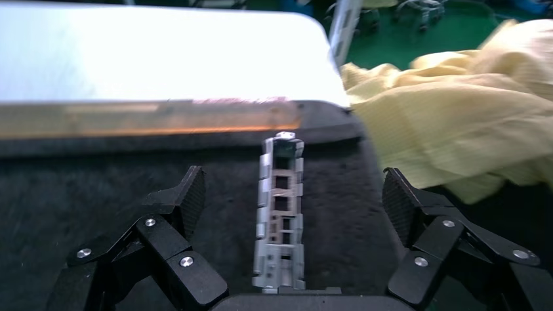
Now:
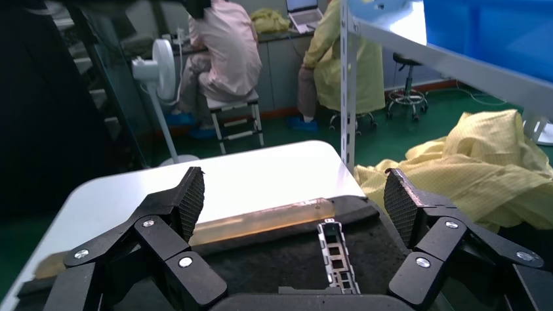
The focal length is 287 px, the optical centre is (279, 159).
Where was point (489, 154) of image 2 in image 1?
[537, 83]
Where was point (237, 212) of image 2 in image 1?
[153, 96]
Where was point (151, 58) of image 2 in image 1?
out of view
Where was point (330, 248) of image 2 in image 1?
[277, 177]
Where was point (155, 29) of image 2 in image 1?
out of view
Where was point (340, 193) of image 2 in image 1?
[315, 95]
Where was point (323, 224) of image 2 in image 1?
[276, 139]
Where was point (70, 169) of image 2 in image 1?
out of view
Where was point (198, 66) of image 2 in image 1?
out of view
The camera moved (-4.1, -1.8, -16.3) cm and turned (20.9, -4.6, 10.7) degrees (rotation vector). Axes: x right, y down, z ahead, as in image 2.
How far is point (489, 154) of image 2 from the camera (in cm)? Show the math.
Match in image 1: (537, 83)
Lens distortion: small
Without the rotation = (537, 83) rotated by (-20.9, 4.6, -10.7) degrees = (555, 138)
Shift in x = 555 - 489 = 66 px
Pixels from centre = 555 - 279 = 276 px
Depth = (focal length * move right - pixels from centre * move ahead) / shift = (287 * (-4.1) - 276 * (-16.3)) / 66 = (-1176.7 - (-4498.8)) / 66 = 3322.1 / 66 = 50.3 cm
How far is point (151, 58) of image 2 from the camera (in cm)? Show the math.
Match in image 1: out of view, so can't triangulate
Depth ~ 201.1 cm
